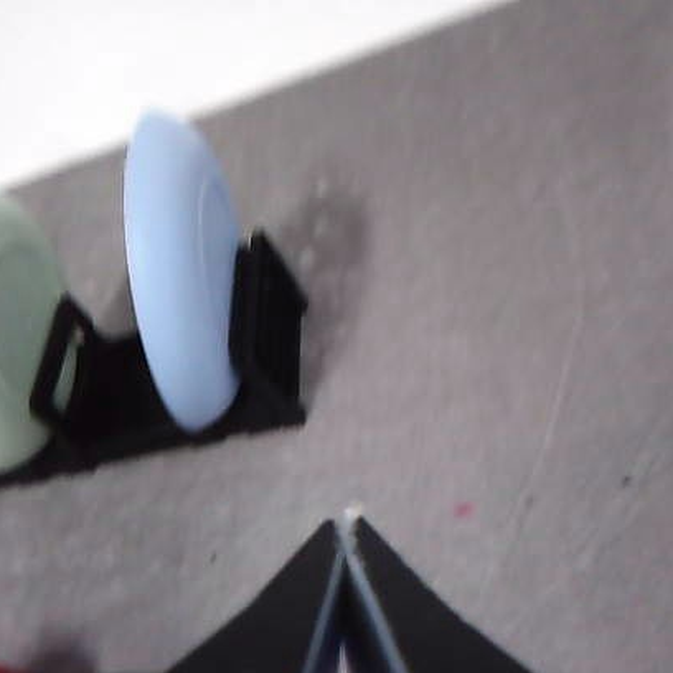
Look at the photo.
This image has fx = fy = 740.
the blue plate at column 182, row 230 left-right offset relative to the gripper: 84mm to the left
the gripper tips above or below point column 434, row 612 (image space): Above
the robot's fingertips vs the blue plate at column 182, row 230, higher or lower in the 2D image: Lower
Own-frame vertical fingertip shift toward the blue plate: Up
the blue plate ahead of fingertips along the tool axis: 271mm
